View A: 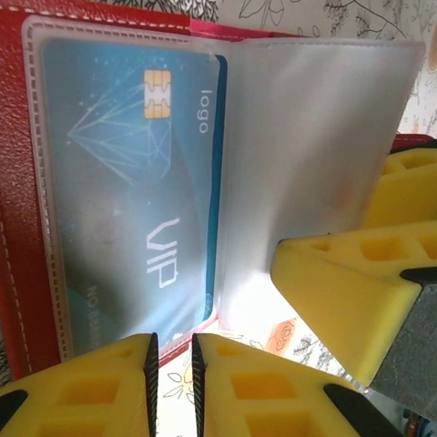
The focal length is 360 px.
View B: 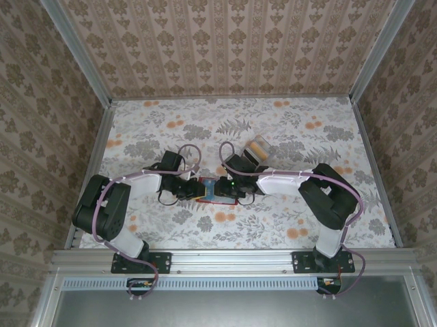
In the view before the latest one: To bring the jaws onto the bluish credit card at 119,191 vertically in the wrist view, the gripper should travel 4.1cm up.
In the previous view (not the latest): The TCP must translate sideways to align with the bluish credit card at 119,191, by 1.3cm left.
